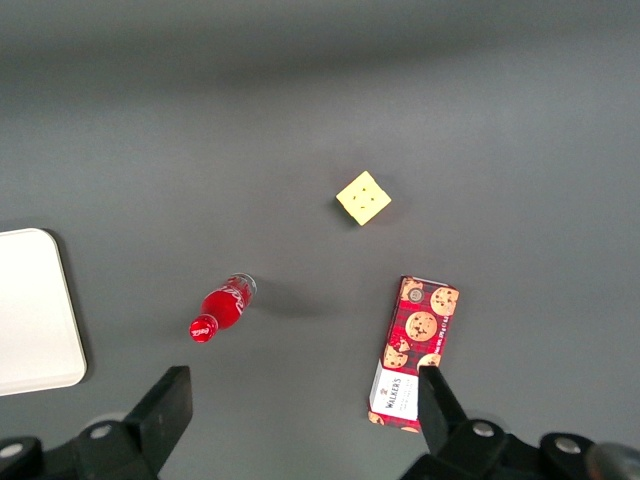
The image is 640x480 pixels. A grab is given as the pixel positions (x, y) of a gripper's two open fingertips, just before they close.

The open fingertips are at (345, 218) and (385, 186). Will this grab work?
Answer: Yes

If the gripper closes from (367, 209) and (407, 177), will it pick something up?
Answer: No

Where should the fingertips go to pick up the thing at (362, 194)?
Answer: [[342, 215], [381, 181]]

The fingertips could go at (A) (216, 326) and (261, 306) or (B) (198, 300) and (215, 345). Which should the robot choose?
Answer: B

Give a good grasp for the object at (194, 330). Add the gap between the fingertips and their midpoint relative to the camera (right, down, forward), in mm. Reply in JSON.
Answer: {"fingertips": [[192, 308], [224, 335]], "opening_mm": 50, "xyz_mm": [-142, 100, 470]}

